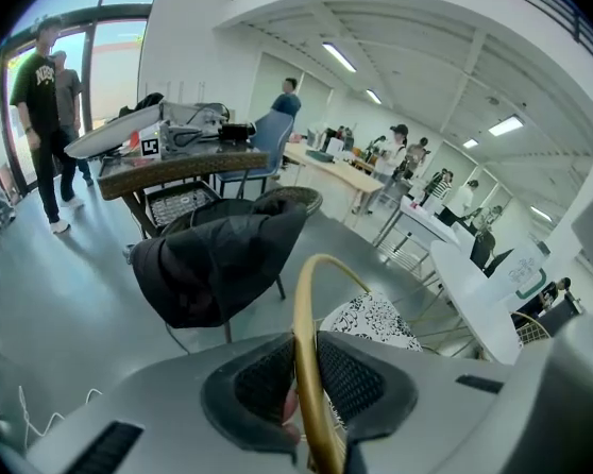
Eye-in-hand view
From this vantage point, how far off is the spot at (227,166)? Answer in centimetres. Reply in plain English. The estimated depth of the spot at (227,166) from the camera is 55.2 cm.
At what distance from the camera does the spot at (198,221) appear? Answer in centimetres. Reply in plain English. From the viewpoint of this photo, the spot at (198,221) is 56.1 cm away.
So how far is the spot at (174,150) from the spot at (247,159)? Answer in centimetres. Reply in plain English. As the crow flies, the spot at (174,150) to the spot at (247,159) is 26.5 cm.
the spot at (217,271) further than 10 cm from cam yes
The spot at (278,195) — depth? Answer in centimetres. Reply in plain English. The spot at (278,195) appears at a camera distance of 54.5 cm.
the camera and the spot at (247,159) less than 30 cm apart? no
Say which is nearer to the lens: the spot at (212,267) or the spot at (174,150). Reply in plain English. Of the two, the spot at (212,267) and the spot at (174,150), the one nearest the camera is the spot at (212,267).
